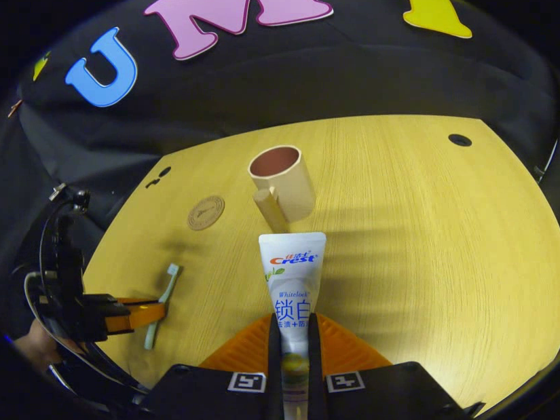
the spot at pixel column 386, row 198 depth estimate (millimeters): 304
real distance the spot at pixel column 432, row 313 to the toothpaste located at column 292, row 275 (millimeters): 180
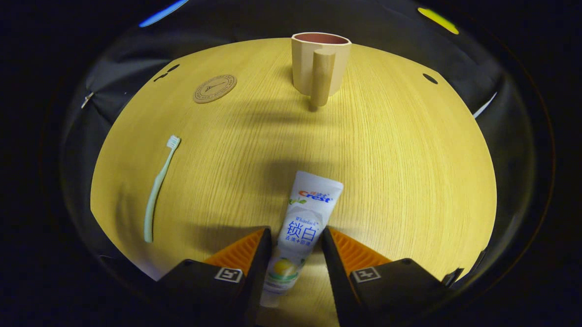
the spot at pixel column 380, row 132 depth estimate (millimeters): 182
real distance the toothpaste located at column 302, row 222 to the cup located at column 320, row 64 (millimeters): 166
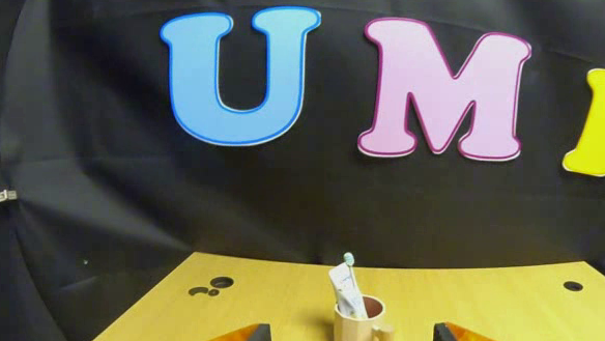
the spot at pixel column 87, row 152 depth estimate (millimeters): 692
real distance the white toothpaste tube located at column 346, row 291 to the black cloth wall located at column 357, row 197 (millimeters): 290
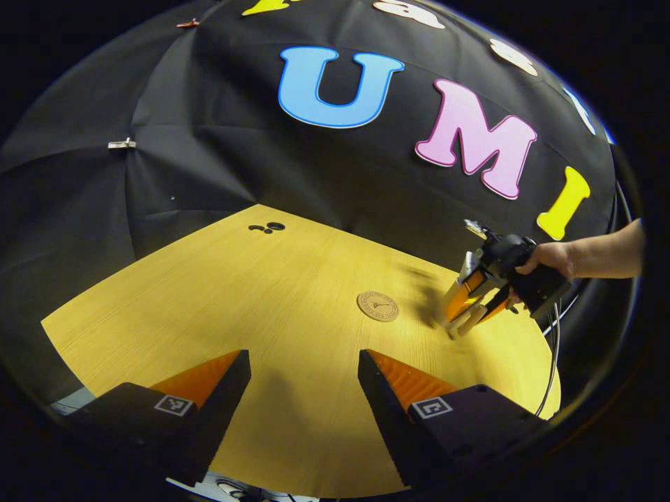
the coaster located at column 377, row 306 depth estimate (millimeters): 407
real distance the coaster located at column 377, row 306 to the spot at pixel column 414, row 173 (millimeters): 409
